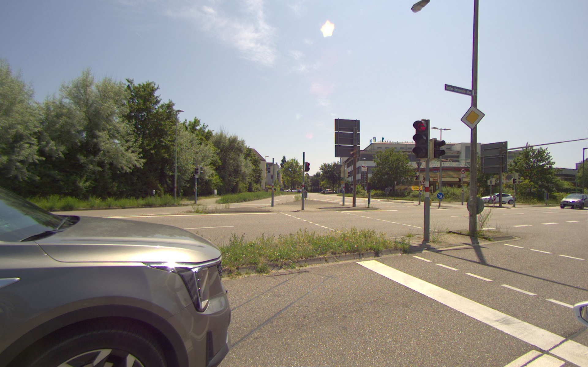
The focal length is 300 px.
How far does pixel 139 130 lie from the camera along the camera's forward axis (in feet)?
80.8

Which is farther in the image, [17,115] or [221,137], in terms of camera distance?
[221,137]

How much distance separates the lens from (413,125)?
355 inches

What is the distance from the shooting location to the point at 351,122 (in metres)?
24.3

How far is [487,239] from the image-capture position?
8.96 m

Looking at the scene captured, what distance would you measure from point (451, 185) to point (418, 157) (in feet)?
154

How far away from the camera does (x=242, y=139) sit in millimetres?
44357

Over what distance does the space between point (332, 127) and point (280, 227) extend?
50.1 ft

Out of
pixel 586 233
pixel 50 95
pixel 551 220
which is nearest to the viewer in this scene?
pixel 586 233

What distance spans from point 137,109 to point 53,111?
5.94m

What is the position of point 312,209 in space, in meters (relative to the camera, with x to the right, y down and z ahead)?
(0.96, 1.36, 17.65)

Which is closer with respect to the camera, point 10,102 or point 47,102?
point 10,102

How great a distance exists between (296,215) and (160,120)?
17282mm

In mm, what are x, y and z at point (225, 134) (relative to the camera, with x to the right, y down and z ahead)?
(-10404, -7248, 44317)

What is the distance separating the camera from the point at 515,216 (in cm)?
1707

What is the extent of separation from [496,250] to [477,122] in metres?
4.61

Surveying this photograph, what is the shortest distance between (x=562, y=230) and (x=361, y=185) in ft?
190

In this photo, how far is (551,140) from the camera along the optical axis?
27.8 meters

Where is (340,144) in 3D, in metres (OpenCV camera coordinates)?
(3.50, -3.15, 24.09)

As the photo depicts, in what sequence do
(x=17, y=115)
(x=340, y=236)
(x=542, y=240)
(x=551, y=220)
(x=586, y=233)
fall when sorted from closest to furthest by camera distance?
(x=340, y=236), (x=542, y=240), (x=586, y=233), (x=551, y=220), (x=17, y=115)

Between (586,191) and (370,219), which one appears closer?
(370,219)

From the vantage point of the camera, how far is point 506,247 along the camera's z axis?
7.95 meters

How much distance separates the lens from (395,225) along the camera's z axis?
38.4 ft
